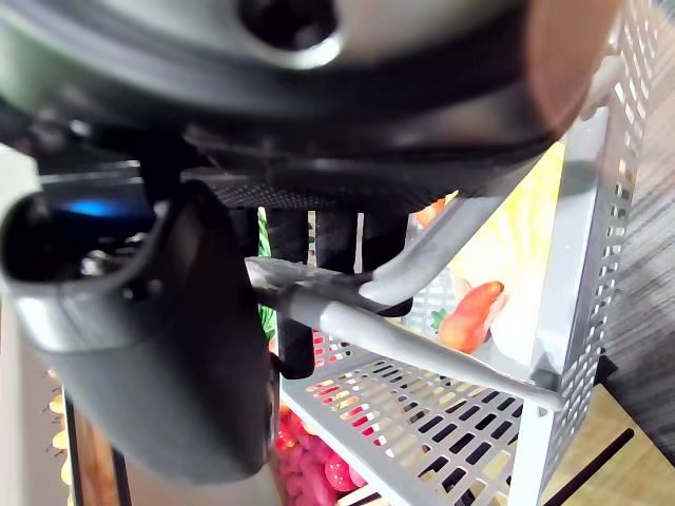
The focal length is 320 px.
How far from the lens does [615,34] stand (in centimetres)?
13.0

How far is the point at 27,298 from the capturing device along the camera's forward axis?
39 millimetres

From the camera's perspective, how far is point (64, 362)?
4.3 cm

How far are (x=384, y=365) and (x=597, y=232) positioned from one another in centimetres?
23.0

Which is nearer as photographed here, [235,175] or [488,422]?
[235,175]

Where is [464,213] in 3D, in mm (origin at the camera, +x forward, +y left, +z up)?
(79, -30, 11)

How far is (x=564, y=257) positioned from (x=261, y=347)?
0.137m

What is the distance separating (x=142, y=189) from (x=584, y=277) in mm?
164

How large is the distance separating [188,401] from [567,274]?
0.152 metres

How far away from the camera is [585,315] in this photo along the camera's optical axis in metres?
0.152

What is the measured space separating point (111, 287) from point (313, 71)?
3.7 cm

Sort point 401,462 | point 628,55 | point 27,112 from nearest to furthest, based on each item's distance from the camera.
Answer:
point 27,112 → point 628,55 → point 401,462

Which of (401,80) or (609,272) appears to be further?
(609,272)

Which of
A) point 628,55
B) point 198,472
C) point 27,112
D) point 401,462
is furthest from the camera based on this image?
point 401,462

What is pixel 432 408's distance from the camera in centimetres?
25.5

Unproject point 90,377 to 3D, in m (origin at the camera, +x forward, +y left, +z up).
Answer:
(0.045, 0.036, -0.017)

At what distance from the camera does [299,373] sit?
0.130 meters

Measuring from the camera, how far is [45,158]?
0.042m

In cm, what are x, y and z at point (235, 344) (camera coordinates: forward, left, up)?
(6.1, 2.1, -1.7)

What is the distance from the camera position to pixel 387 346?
0.259ft

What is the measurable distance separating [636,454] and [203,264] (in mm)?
768

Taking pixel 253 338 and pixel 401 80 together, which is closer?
pixel 401 80

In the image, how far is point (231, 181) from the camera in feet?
0.200
